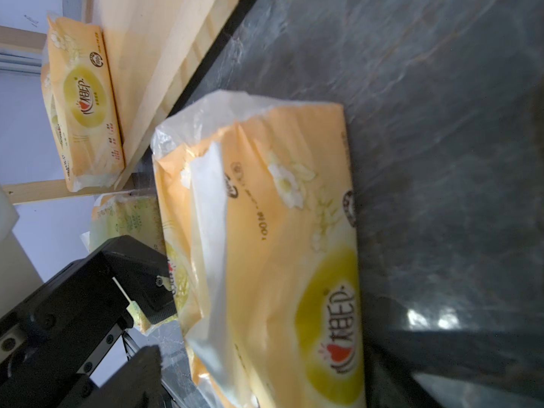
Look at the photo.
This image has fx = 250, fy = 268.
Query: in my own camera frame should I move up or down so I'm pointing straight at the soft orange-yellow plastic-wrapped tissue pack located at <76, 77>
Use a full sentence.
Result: In the camera picture, the jaws need to travel toward the soft orange-yellow plastic-wrapped tissue pack located at <76, 77> by going up.
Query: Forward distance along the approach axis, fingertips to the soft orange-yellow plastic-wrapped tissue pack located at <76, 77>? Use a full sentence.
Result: Projected onto the approach axis, the distance from the fingertips to the soft orange-yellow plastic-wrapped tissue pack located at <76, 77> comes to 0.19 m.
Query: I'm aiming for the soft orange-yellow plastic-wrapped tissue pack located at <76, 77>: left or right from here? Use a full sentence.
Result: Horizontally, the soft orange-yellow plastic-wrapped tissue pack located at <76, 77> is offset from the gripper to the left.
